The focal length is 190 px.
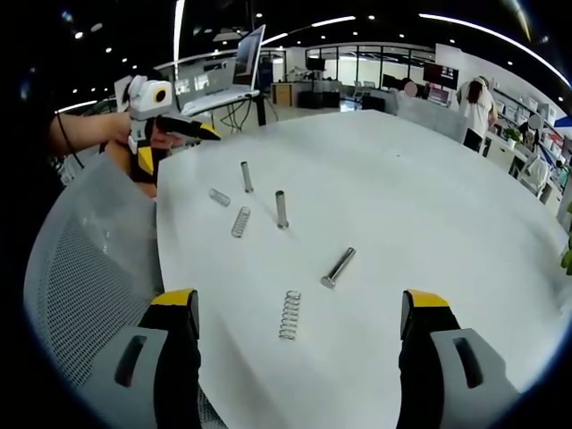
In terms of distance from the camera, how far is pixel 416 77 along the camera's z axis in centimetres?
341.5

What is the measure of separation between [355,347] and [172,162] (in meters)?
0.64

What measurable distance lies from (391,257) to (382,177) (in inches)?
8.42

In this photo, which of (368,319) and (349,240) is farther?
(349,240)

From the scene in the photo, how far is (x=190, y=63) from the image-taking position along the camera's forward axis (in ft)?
11.78

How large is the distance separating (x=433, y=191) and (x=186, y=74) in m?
6.18

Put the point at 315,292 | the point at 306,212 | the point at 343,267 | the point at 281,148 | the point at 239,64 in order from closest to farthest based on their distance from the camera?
the point at 315,292 < the point at 343,267 < the point at 306,212 < the point at 281,148 < the point at 239,64

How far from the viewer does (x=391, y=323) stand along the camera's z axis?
156mm

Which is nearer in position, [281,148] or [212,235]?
[212,235]

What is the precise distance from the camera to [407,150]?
510 mm

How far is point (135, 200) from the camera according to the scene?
0.899 ft

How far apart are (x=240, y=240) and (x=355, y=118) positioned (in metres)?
0.83

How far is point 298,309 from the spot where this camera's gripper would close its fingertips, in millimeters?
69

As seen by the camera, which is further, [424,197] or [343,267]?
[424,197]

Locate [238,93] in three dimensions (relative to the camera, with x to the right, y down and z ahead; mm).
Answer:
(-191, -398, 536)

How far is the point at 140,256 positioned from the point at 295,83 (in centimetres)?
522.9

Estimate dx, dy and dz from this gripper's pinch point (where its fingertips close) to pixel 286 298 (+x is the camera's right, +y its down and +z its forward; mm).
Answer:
(-12, 34, 65)

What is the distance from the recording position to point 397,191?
1.098 feet

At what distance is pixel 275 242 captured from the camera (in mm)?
252

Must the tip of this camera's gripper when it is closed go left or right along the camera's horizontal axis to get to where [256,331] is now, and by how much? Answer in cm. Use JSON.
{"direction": "left", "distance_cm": 4.2}

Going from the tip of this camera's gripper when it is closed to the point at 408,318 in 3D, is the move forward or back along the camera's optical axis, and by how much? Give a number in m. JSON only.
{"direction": "back", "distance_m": 0.064}

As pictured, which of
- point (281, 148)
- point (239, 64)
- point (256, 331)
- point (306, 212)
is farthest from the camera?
point (239, 64)

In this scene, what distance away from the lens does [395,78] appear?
3.72 metres

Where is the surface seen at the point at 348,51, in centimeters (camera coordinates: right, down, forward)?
(166.1, -490.4, 412.4)

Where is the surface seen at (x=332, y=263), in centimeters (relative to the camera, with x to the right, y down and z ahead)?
(4.8, 6.5, 22.4)

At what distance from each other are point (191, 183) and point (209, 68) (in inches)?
228.86

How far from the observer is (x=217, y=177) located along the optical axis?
396mm
